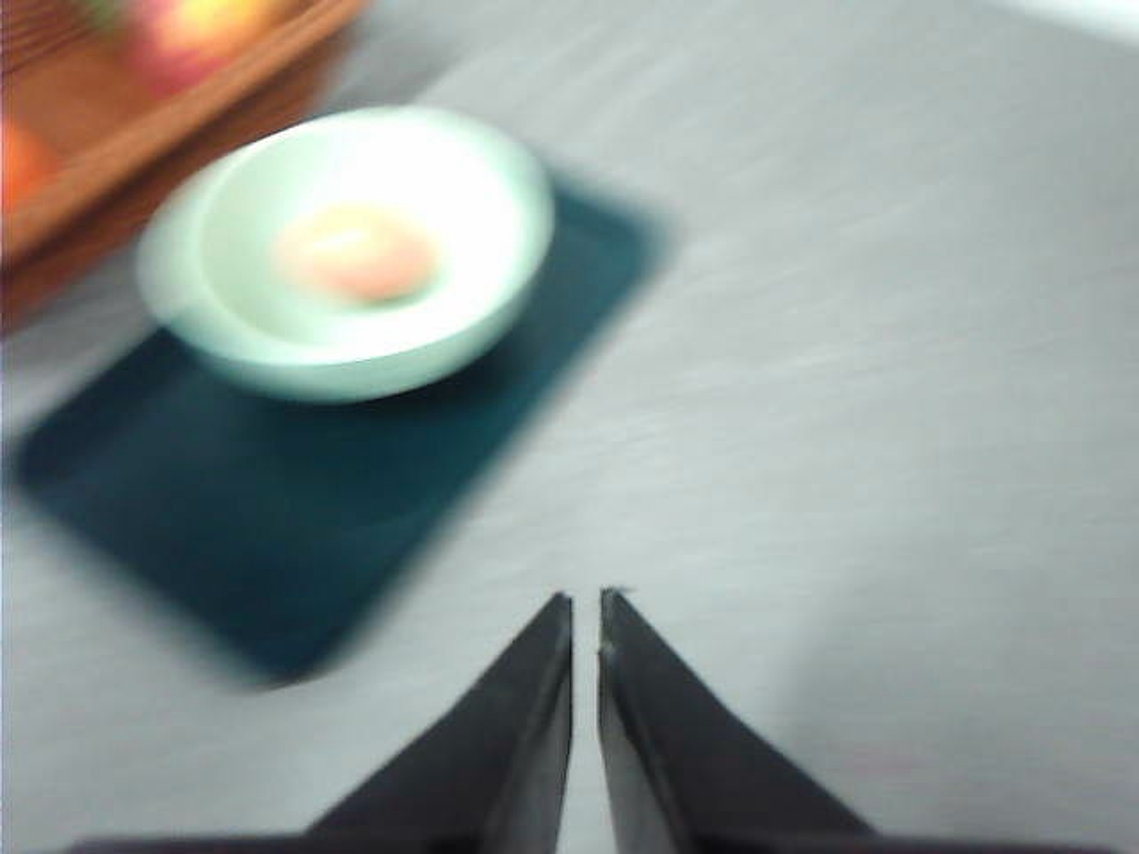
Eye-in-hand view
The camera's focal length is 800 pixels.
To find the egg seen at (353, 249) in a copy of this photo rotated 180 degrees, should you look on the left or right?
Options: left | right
right
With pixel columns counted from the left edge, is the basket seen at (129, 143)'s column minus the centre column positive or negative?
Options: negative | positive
negative
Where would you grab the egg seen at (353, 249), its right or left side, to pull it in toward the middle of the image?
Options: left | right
right
